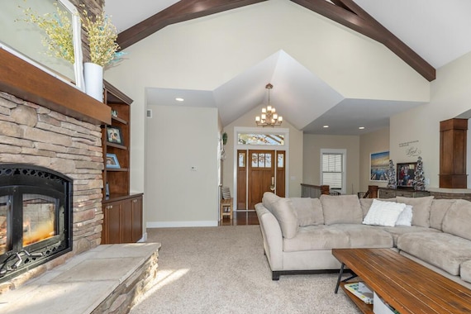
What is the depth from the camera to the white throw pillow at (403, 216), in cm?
339.1
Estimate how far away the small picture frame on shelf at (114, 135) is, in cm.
363.5
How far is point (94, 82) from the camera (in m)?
2.39
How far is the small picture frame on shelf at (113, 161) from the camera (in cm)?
360.4
